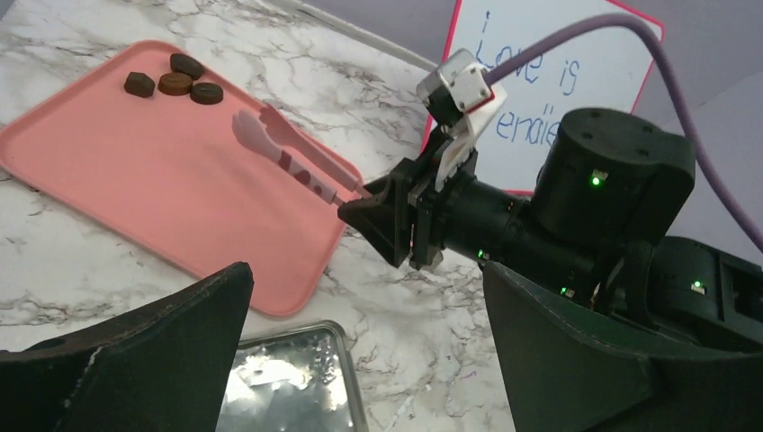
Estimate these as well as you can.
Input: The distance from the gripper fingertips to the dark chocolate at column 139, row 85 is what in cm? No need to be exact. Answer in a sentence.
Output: The distance from the fingertips to the dark chocolate at column 139, row 85 is 39 centimetres.
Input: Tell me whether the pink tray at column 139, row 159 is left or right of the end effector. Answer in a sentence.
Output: To grasp the pink tray at column 139, row 159, the jaws have to slide left.
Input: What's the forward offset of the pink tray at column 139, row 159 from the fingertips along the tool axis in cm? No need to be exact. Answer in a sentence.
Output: Along where the gripper points, the separation between its tips and the pink tray at column 139, row 159 is 22 centimetres.
